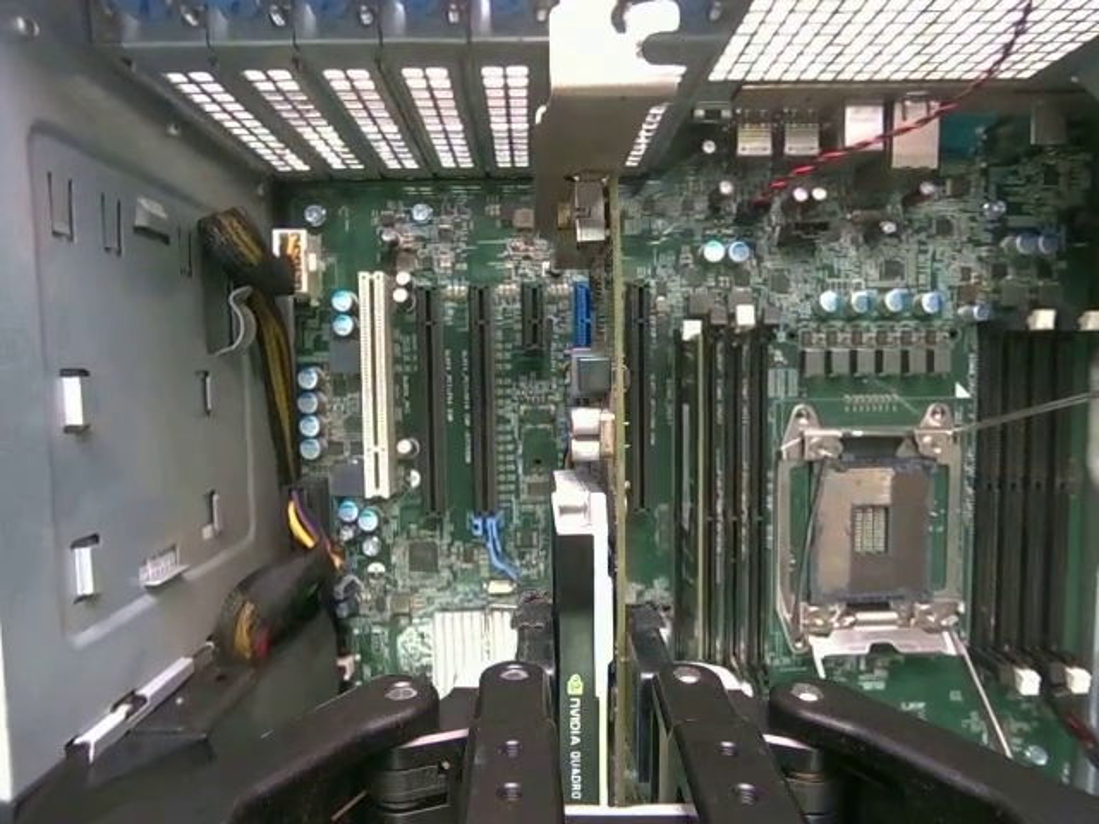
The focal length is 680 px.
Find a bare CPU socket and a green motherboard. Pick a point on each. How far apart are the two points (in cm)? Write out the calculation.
Bare CPU socket: pixel (878, 534), depth ≈ 27.7 cm
Green motherboard: pixel (466, 567), depth ≈ 27.4 cm
Difference across the image ≈ 17.0 cm
Depth difference = 27.7 − 27.4 = 0.3 cm
Straight-line distance = √(difference across the image² + depth difference²) = √(17.0² + 0.3²) = 17.0 cm
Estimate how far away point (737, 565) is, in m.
0.274
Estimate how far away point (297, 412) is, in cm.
26.5
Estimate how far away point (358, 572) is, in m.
0.274
